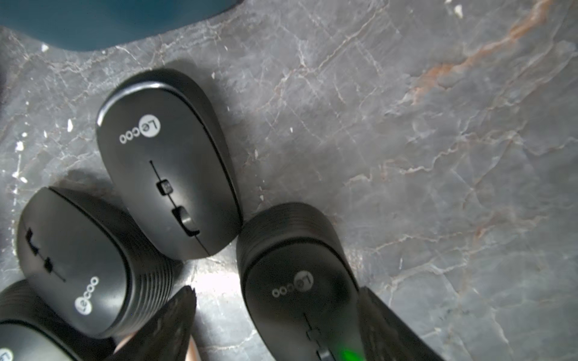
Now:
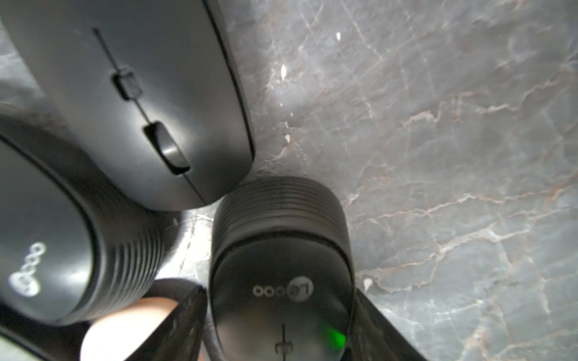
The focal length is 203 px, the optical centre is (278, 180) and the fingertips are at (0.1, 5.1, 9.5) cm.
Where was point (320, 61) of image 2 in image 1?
[280, 146]
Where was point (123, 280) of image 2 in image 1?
[144, 304]
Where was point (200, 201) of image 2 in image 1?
[206, 253]
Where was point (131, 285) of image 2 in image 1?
[150, 308]
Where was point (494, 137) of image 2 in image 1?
[417, 190]
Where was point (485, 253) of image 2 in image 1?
[432, 284]
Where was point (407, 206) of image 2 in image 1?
[358, 245]
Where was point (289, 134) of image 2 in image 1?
[263, 194]
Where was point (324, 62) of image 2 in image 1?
[283, 147]
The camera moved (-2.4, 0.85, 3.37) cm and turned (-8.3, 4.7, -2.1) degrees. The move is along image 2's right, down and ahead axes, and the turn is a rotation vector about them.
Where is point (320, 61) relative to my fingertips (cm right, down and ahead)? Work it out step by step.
Same point in image 1: (280, 146)
Lens distortion: small
With the camera's turn undone = (280, 146) rotated by (8.3, -4.7, 2.1) degrees = (265, 114)
Shift in x = 265 - 320 = -55 px
Pixels from centre = 265 - 278 = -13 px
Depth = (focal length × move right - pixels from centre × move ahead) / shift = (203 × (-2.4) - (-13) × 3.37) / (-55) = (-487.2 - (-43.81)) / (-55) = -443.39 / (-55) = 8.1 cm
Right of the camera ≈ 1.7 cm
Down from the camera ≈ -4.4 cm
From the fingertips = (right, down, depth) - fingertips = (1.7, -4.4, 8.1) - (0.1, 5.1, 9.5) = (1.6, -9.5, -1.4) cm
Between the fingers? no
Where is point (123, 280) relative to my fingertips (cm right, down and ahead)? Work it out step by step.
Same point in image 1: (144, 304)
Lens distortion: small, but non-square pixels can throw off triangulation
Depth by eye ≈ 7.8 cm
Right of the camera ≈ -5.9 cm
Down from the camera ≈ 3.6 cm
From the fingertips = (right, down, depth) - fingertips = (-5.9, 3.6, 7.8) - (0.1, 5.1, 9.5) = (-6.0, -1.5, -1.7) cm
Between the fingers? no
